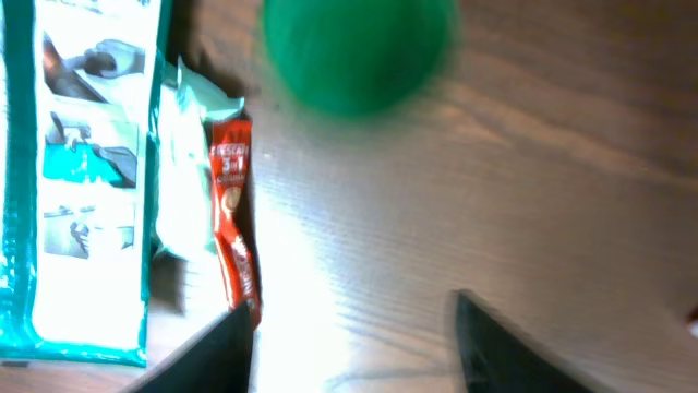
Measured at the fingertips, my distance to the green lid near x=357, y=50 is 18.4 centimetres.
